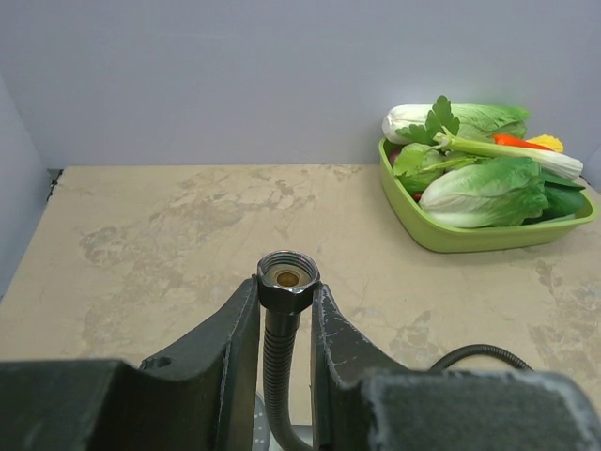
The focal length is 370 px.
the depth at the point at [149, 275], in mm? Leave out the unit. 520
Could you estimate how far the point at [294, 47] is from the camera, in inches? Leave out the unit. 23.4
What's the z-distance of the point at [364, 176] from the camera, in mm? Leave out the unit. 749
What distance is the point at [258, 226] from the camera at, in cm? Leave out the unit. 61.3
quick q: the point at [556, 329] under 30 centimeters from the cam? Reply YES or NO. NO
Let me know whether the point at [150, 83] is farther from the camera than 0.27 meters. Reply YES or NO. YES
